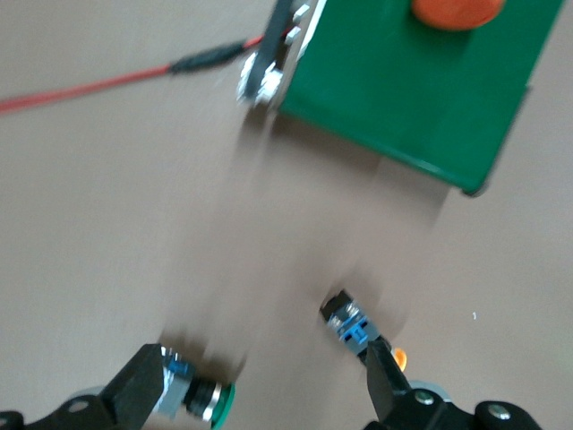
Distance of the green-capped button from the lens? [cm] Answer: 27.4
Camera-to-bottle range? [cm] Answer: no bottle visible
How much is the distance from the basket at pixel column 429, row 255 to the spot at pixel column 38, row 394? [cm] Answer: not found
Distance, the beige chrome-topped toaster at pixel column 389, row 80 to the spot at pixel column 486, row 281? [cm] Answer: not in frame
